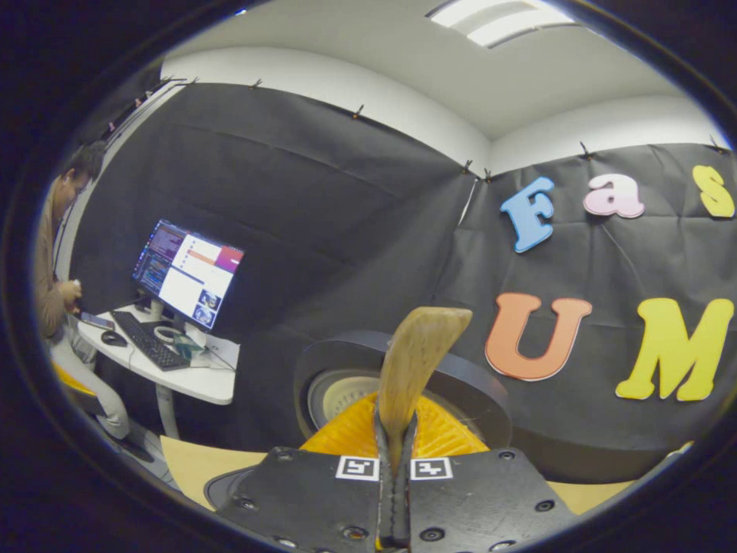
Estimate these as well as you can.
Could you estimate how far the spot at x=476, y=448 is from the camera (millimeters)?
69 millimeters, roughly.
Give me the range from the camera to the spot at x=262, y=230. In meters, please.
It's 1.155 meters away.
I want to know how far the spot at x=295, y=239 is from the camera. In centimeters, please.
It's roughly 115.7 centimeters from the lens.
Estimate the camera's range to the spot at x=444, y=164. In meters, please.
Roughly 1.176 meters.
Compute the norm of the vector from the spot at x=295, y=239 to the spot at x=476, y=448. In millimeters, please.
Just about 1188 millimeters.
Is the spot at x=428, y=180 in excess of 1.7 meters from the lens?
Nope.
